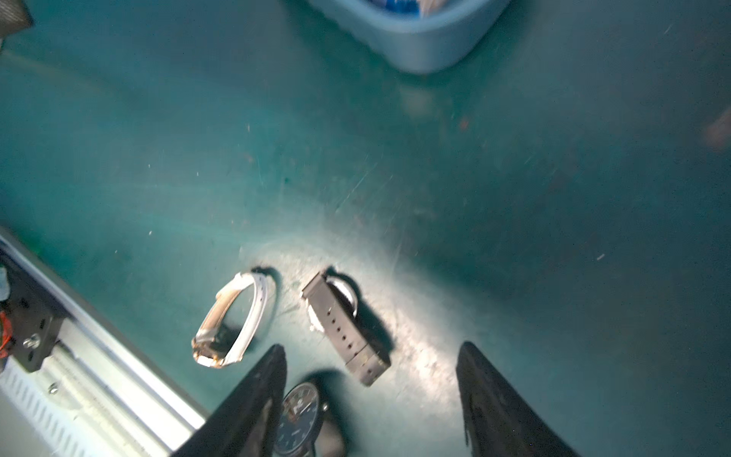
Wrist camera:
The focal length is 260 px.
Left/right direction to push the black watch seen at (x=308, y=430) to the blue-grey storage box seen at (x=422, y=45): right.
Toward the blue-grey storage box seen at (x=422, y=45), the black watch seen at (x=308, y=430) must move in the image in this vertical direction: up.
